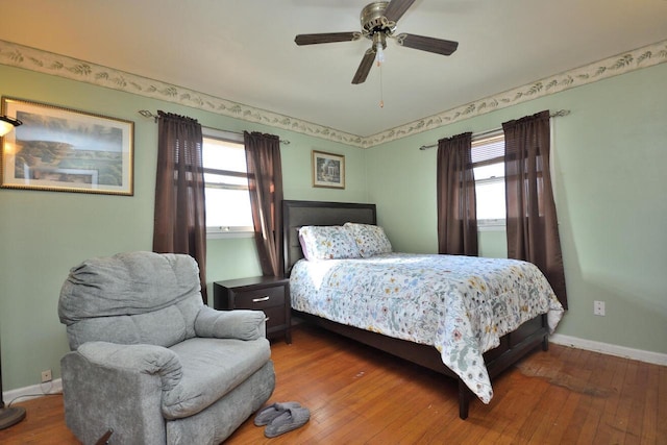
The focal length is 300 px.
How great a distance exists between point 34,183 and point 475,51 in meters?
3.44

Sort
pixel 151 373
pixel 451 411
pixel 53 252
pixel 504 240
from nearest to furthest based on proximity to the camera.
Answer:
pixel 151 373 → pixel 451 411 → pixel 53 252 → pixel 504 240

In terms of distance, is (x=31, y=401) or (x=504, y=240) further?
(x=504, y=240)

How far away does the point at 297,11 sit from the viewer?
188cm

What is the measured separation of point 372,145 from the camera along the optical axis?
443 cm

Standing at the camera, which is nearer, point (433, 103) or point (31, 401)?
point (31, 401)

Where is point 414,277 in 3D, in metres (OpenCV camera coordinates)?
(0.57, 0.39, 2.11)

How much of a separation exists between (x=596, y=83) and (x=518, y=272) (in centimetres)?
181

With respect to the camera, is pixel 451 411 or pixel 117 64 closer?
pixel 451 411

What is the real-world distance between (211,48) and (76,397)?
231cm

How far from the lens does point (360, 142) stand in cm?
446

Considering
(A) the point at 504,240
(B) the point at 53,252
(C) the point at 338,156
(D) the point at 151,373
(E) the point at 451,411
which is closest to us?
(D) the point at 151,373

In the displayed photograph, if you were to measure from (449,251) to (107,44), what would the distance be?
11.8 ft

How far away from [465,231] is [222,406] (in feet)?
9.14

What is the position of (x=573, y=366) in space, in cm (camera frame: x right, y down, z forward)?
(186, 111, 232)

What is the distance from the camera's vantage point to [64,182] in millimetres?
2256

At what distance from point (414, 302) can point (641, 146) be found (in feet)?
7.44

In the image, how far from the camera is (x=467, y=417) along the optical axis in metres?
1.75

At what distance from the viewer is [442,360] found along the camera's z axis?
179 centimetres

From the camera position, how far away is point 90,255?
233cm

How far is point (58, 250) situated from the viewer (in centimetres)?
222

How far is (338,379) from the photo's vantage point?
224 centimetres

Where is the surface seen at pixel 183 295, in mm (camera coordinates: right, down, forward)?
(-1012, 494, 2025)
